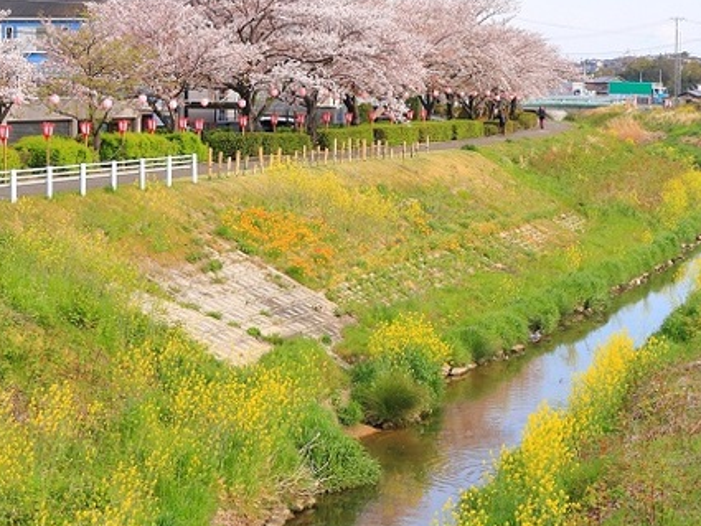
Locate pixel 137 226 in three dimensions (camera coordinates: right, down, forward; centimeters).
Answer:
(-487, -83, 3099)

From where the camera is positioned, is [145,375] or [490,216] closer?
[145,375]

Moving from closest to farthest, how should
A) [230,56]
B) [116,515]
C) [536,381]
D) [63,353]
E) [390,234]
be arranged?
[116,515] → [63,353] → [536,381] → [390,234] → [230,56]

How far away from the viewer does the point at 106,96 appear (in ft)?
145

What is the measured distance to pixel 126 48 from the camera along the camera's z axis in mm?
45092

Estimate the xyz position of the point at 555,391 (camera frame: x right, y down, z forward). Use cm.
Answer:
(429, 270, 2835)

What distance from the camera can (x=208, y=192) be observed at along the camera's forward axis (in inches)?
1438

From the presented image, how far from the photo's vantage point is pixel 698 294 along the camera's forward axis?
32.4 meters

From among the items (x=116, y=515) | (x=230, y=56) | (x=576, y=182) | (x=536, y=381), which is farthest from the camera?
(x=576, y=182)

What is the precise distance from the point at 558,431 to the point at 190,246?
15.2m

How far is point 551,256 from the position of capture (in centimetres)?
4483

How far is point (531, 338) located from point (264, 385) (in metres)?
12.4

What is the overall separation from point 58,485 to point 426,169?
37.3 meters

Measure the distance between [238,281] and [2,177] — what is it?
238 inches

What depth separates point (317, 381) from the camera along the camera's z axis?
2599 centimetres

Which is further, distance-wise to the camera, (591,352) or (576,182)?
(576,182)

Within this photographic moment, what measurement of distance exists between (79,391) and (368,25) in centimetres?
3644

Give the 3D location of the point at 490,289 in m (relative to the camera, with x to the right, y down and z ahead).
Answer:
(3.92, 0.74, 37.90)

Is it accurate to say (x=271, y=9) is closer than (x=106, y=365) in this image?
No

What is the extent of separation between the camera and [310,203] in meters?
39.9

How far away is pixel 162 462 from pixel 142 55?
29.2 metres

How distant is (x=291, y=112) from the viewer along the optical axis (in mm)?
74471

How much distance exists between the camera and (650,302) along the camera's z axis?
132 feet
